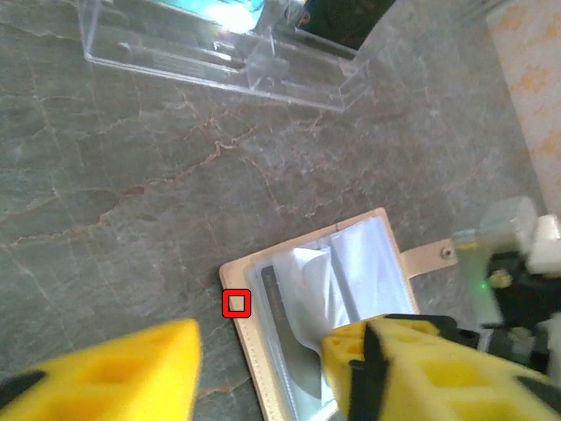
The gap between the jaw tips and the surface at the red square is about 8.9 centimeters.
